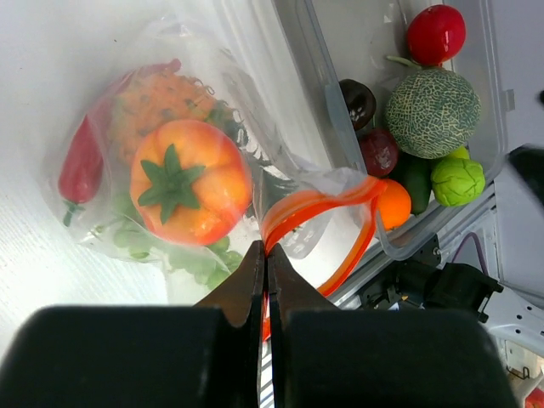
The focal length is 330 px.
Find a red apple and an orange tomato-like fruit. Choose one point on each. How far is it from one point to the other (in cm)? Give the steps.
Red apple: pixel (380, 150), depth ≈ 44.5 cm
Orange tomato-like fruit: pixel (393, 201), depth ≈ 44.1 cm
Difference in the image plane ≈ 7.1 cm
Depth difference = 44.5 - 44.1 = 0.4 cm
Straight-line distance = √(difference in the image plane² + depth difference²) = √(7.1² + 0.4²) = 7.1 cm
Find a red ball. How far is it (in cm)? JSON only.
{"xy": [437, 31], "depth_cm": 44.9}
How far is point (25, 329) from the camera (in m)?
0.033
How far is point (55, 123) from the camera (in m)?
0.301
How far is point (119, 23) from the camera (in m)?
0.314
